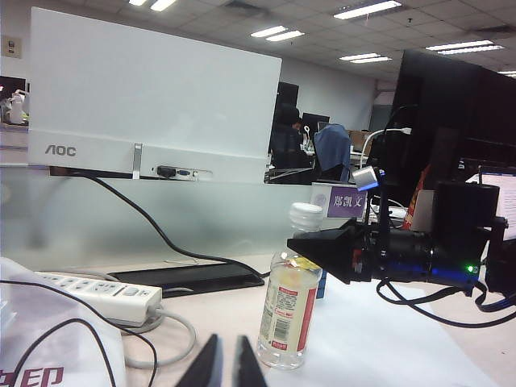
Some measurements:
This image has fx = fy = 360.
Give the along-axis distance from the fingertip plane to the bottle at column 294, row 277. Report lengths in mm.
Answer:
265 mm from the fingertips.
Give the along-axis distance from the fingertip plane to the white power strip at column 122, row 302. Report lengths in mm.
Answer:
285 mm from the fingertips.
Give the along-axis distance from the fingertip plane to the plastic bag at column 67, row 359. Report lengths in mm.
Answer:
179 mm from the fingertips.
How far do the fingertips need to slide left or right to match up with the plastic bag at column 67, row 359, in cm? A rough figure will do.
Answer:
Approximately 19 cm to the left.
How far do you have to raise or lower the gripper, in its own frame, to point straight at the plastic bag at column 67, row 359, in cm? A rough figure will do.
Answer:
The up/down move of the end effector in its own frame that lines it up with the plastic bag at column 67, row 359 is 25 cm down.
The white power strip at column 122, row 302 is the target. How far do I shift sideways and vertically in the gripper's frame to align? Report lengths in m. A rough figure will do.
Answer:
Go 0.18 m to the left and 0.28 m down.
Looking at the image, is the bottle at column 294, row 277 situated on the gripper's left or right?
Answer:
I'm going with right.
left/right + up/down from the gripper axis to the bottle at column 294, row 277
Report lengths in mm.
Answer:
In the end effector's frame, pointing the fingers straight at the bottle at column 294, row 277 calls for a shift of 42 mm to the right and 215 mm down.
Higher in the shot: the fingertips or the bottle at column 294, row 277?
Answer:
The bottle at column 294, row 277 is higher in the shot.
